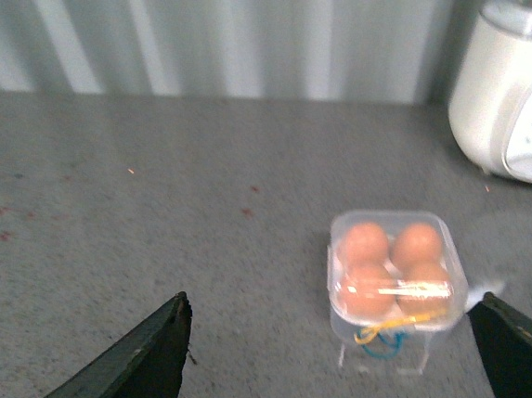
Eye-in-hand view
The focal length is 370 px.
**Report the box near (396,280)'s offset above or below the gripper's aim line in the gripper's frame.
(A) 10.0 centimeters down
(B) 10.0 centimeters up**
(A) 10.0 centimeters down

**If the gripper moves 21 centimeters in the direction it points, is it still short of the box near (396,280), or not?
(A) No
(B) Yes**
(A) No

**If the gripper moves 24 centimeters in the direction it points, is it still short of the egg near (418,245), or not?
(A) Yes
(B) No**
(B) No

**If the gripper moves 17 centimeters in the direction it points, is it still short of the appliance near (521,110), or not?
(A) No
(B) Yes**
(B) Yes

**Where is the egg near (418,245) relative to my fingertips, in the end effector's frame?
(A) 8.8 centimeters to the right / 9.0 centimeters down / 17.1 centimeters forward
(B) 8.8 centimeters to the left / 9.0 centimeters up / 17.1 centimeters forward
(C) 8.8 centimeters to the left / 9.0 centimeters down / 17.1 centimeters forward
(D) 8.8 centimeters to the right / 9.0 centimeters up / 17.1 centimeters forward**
(A) 8.8 centimeters to the right / 9.0 centimeters down / 17.1 centimeters forward

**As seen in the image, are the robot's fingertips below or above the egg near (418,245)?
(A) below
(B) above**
(A) below

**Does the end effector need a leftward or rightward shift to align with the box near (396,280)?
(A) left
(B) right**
(B) right

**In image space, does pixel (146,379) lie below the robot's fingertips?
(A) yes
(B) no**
(A) yes

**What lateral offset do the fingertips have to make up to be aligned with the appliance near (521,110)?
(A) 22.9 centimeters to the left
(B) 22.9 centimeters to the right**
(B) 22.9 centimeters to the right

